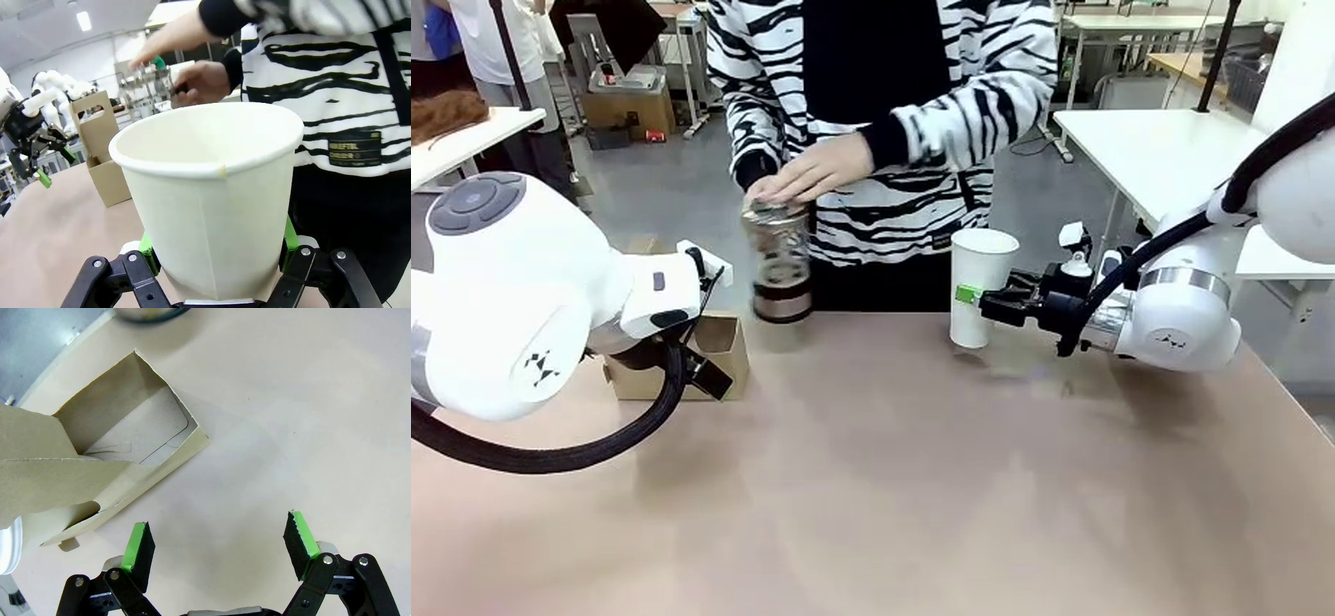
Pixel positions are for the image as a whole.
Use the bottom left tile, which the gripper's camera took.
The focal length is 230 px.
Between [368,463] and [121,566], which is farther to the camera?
[368,463]

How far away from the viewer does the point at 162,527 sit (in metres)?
0.245

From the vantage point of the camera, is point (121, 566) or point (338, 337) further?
point (338, 337)

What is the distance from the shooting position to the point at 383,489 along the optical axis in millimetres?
211

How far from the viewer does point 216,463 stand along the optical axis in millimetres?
241

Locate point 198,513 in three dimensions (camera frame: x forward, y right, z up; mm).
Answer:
(241, -8, -50)

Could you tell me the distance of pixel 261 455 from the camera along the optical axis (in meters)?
0.234

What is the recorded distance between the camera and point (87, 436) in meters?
0.234

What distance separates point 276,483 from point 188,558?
12.4 cm

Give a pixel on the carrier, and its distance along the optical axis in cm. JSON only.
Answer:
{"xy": [121, 446], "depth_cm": 25.7}

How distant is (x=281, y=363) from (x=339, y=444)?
111 millimetres

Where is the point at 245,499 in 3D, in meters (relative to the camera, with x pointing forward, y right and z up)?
(0.234, 0.041, -0.035)

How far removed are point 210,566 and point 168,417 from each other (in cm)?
16.9

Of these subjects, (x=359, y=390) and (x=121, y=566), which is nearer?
(x=121, y=566)

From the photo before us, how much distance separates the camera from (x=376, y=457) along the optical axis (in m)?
0.214

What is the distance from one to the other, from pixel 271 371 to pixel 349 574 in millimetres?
218

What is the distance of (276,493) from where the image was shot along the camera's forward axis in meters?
0.230

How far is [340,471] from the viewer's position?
0.723 ft
